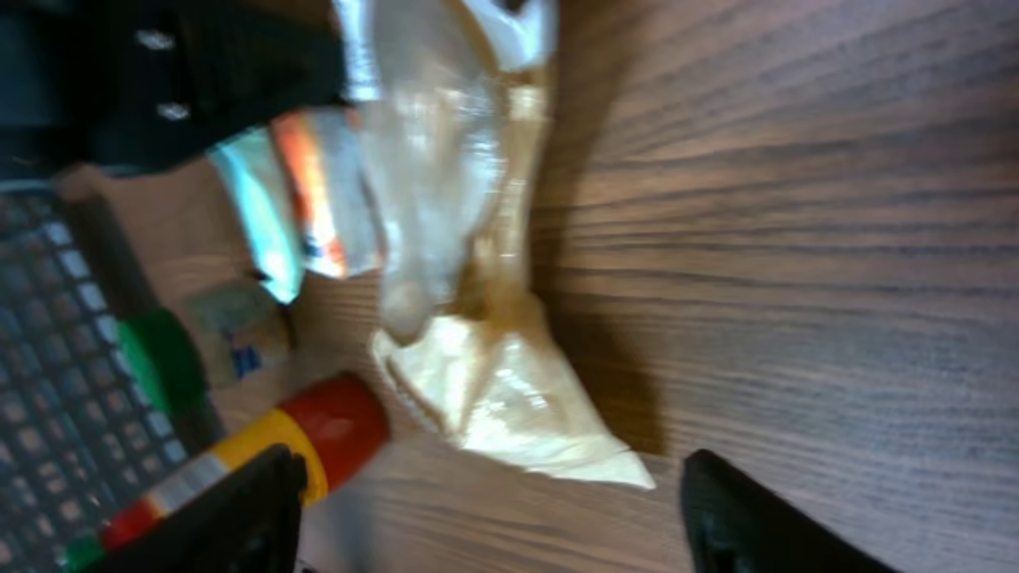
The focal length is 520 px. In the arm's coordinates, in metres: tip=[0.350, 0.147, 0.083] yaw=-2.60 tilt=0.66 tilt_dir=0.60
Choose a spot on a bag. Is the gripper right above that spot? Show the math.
Bag: at (438, 145)
Where the gripper would land: (687, 294)
Error right in the image ≈ -0.068 m
Error up in the image ≈ 0.042 m
Image right, in the arm's axes = (cos(yaw), sin(yaw)) = (cos(-2.60), sin(-2.60)) = (-0.857, -0.516)
Image up, in the arm's axes = (-sin(yaw), cos(yaw)) = (0.516, -0.857)
Move = error right · image right + error up · image up = -0.068 · (-0.857, -0.516) + 0.042 · (0.516, -0.857) = (0.080, -0.001) m
Goal = tip + move = (0.350, 0.147) + (0.080, -0.001) = (0.430, 0.146) m
Length of the move = √(0.080² + (-0.001)²) = 0.080 m
Lined up (within 0.02 m)? 0.080 ≥ 0.02, so no
